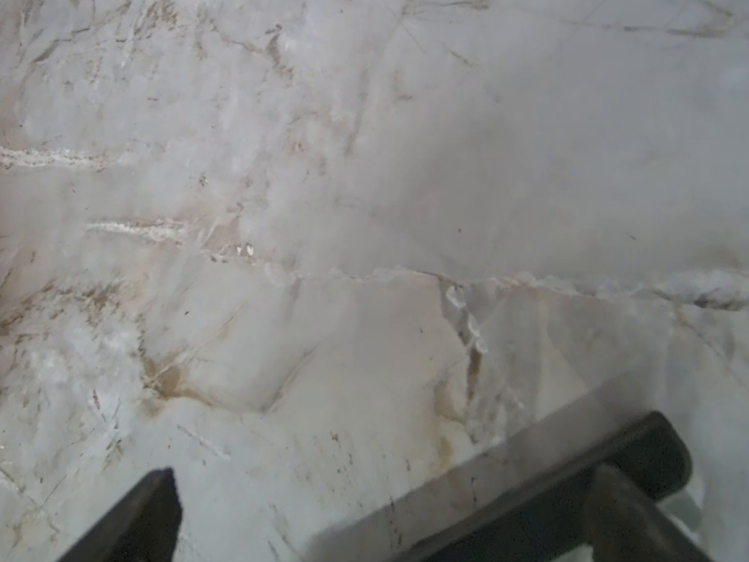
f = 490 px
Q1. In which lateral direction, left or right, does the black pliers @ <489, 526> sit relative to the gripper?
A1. right

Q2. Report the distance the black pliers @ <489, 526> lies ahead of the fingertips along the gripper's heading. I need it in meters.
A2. 0.023

